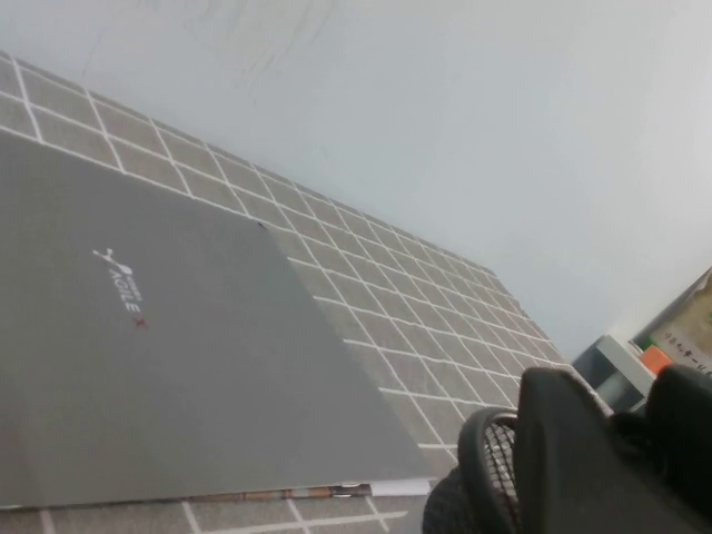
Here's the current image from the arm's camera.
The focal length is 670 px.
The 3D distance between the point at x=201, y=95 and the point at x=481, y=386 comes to 29 centimetres.
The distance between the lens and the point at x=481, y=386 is 48 centimetres.
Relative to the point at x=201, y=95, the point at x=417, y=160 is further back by 14 centimetres.
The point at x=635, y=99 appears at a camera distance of 71 centimetres.
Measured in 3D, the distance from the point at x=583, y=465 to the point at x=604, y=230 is 84 centimetres.
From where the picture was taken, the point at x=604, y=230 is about 86 centimetres away.
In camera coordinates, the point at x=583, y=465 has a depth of 7 centimetres.
